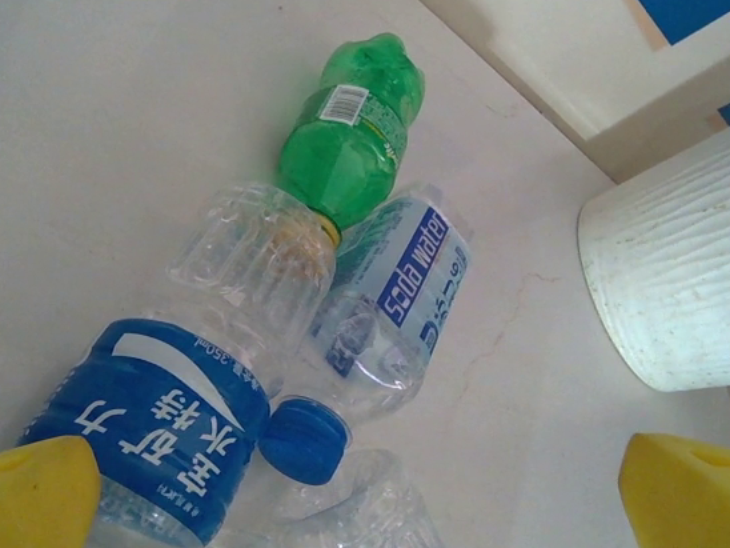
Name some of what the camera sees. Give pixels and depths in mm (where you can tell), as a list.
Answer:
- green bottle [355,135]: 247 mm
- clear soda-water bottle [408,288]
- blue-labelled bottle [161,428]: 136 mm

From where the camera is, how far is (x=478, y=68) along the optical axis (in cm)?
51.5

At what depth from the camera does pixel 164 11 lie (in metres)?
0.27

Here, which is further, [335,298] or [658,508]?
[335,298]

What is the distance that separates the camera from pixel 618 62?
57.4cm

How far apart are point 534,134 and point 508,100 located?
47 mm

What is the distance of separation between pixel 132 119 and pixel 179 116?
2.4 centimetres

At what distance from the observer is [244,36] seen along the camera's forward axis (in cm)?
30.1

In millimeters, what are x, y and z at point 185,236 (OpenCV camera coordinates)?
(-80, -17, 230)

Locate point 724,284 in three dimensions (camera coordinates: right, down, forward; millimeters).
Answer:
(289, 9, 427)

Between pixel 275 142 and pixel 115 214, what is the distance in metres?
0.11

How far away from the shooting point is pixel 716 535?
7.2 cm

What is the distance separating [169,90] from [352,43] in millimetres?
108

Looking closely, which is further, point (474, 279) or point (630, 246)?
point (630, 246)

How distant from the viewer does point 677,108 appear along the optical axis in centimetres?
62.3

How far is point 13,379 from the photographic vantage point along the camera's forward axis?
0.17 meters

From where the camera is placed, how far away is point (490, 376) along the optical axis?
35.1 cm
